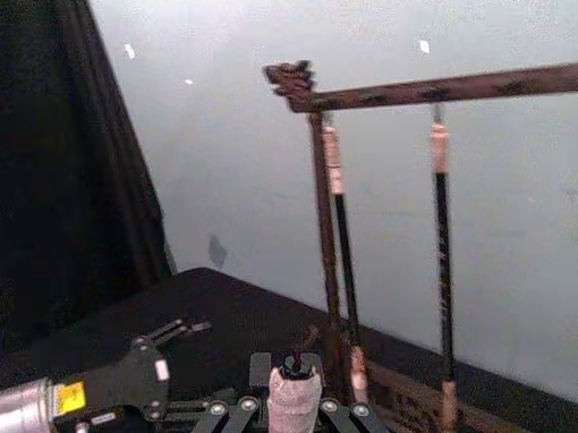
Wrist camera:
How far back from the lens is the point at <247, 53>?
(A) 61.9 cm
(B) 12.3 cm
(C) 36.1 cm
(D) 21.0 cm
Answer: (A) 61.9 cm
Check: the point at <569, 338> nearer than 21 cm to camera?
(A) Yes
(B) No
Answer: (B) No
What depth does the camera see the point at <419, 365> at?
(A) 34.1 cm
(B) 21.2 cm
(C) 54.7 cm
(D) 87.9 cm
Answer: (C) 54.7 cm
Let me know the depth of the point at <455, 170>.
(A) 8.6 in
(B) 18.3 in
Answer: (B) 18.3 in
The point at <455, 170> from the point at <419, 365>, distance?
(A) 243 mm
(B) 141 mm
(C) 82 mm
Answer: (A) 243 mm
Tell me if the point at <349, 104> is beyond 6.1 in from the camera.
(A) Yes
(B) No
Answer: (A) Yes
